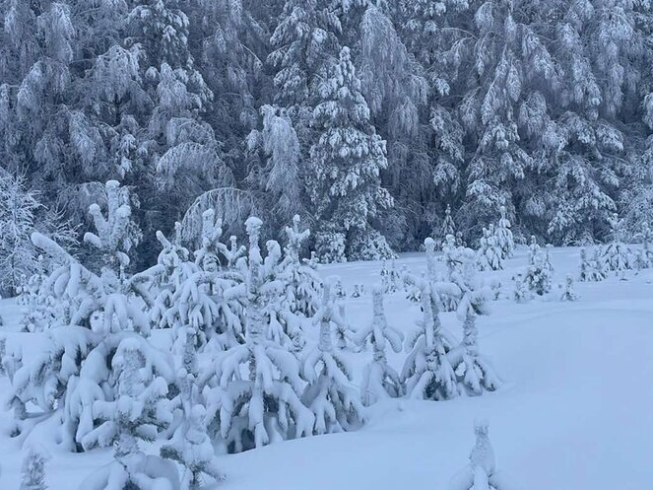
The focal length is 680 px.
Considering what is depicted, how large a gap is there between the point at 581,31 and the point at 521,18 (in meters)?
2.10

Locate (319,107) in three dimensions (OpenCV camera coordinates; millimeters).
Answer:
(-184, -3862, 19337)

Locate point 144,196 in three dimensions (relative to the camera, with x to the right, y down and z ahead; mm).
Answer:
(-5289, -1405, 20249)

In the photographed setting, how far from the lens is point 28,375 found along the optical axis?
4.42 m

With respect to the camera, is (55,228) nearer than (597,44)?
Yes

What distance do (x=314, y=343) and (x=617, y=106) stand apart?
18123mm

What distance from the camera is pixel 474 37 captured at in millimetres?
22789

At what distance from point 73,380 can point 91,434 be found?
0.65 metres

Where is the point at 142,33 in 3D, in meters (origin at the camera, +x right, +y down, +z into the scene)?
(-5.51, -6.36, 20.89)

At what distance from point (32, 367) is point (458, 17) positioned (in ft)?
73.3

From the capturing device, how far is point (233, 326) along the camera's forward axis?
6.32 m

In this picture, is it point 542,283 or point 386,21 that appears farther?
point 386,21

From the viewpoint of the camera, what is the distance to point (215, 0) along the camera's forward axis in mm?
20355

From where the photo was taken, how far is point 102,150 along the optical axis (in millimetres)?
18898

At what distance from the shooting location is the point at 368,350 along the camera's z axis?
320 inches

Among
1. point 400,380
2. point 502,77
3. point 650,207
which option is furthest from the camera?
point 502,77

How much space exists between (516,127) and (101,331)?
61.8 ft

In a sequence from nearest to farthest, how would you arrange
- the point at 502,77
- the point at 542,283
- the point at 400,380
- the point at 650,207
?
the point at 400,380, the point at 542,283, the point at 650,207, the point at 502,77

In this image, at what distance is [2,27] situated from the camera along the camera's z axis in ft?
61.9

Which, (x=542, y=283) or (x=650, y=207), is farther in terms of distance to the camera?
(x=650, y=207)

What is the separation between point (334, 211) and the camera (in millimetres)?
20112

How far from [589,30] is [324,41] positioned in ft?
31.0

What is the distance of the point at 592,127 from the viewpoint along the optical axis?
2186 centimetres
